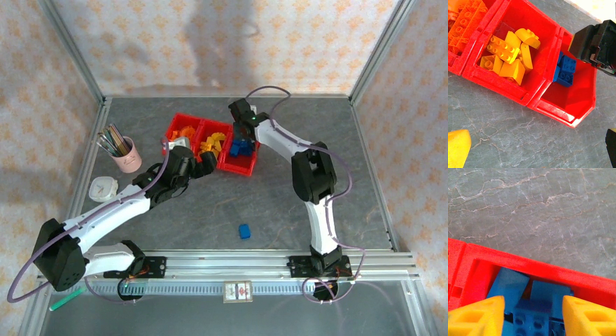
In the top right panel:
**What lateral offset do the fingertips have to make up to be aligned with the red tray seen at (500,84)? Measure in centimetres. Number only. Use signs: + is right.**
-6.1

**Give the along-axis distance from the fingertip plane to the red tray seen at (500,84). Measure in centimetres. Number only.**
13.6

